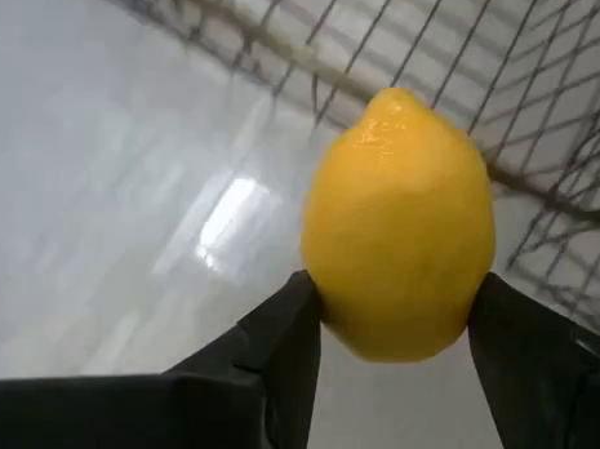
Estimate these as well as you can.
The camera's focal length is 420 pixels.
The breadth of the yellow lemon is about 4.7 cm.
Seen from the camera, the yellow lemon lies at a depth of 8.9 cm.
